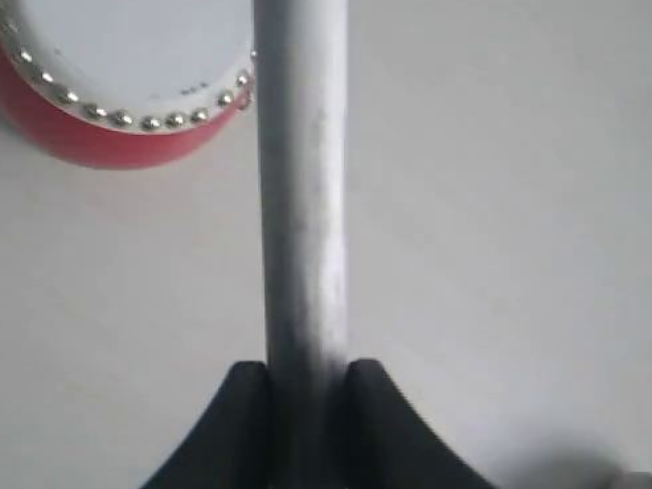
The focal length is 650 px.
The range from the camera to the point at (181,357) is 397 mm.
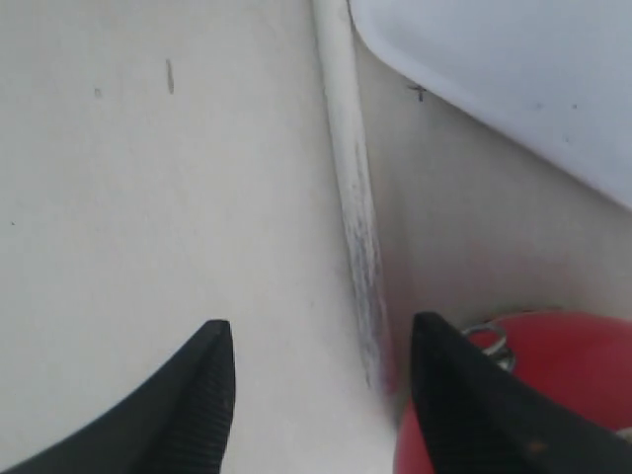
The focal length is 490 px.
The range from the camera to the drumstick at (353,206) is 211 mm.
